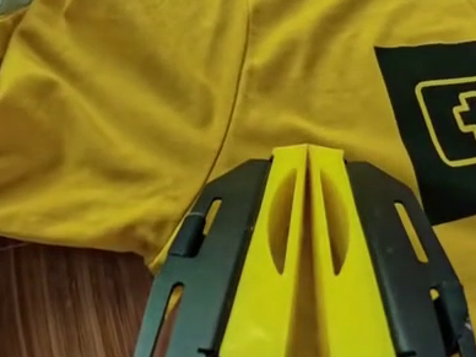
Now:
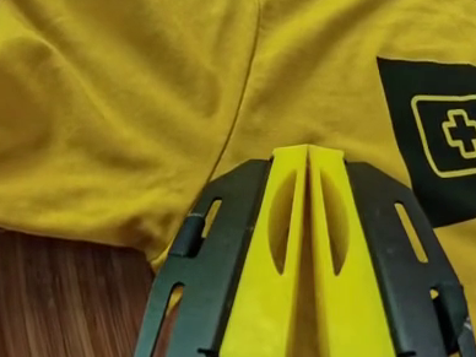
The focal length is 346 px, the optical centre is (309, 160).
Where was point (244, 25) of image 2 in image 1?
[235, 33]
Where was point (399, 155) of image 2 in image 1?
[403, 148]
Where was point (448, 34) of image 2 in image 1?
[458, 12]
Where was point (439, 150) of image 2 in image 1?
[450, 137]
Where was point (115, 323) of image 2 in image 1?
[122, 320]
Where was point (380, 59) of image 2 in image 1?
[379, 49]
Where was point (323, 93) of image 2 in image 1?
[317, 90]
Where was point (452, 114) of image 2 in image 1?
[464, 97]
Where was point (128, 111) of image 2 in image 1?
[128, 129]
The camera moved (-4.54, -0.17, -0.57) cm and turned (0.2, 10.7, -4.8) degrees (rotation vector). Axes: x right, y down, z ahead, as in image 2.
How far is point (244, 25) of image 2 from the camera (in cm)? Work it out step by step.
Match in image 1: (235, 33)
Lens distortion: too large to triangulate
Depth ≈ 24.3 cm
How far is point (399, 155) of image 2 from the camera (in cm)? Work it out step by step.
Match in image 1: (403, 148)
Lens distortion: small
Corrected for the turn = (403, 148) rotated by (-0.2, -10.7, 4.8) degrees = (337, 155)
Shift in x = 337 − 399 = -62 px
Pixels from centre = 337 − 309 = 28 px
Depth = (focal length × move right − pixels from centre × move ahead) / shift = (346 × (-4.54) − 28 × (-0.57)) / (-62) = (-1570.84 − (-15.96)) / (-62) = -1554.88 / (-62) = 25.1 cm
